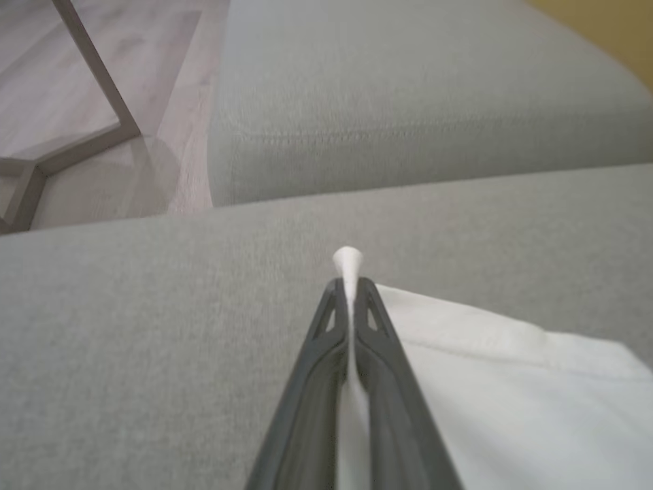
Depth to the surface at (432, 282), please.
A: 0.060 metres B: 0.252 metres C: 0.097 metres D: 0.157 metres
D: 0.157 metres
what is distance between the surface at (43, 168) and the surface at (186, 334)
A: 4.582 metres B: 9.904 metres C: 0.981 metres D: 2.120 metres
C: 0.981 metres
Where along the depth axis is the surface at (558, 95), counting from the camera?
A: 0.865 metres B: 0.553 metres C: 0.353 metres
C: 0.353 metres
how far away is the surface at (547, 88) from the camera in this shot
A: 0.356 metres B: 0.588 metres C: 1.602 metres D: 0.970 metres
A: 0.356 metres
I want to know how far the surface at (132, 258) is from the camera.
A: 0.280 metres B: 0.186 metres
B: 0.186 metres
